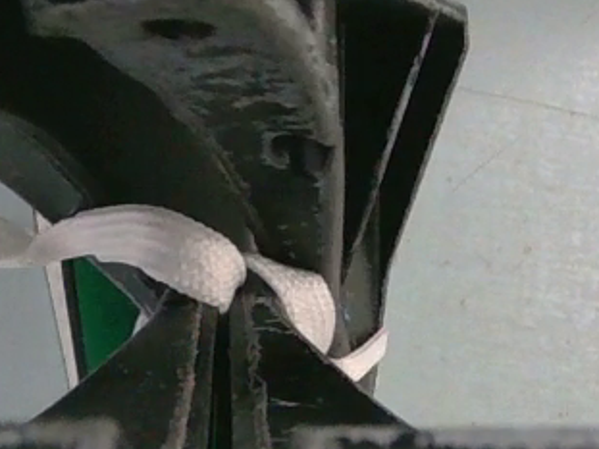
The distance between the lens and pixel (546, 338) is 291 mm.
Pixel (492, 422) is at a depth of 279 mm.
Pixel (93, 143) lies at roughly 127 mm from the camera.
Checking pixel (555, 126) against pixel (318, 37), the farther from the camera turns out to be pixel (555, 126).
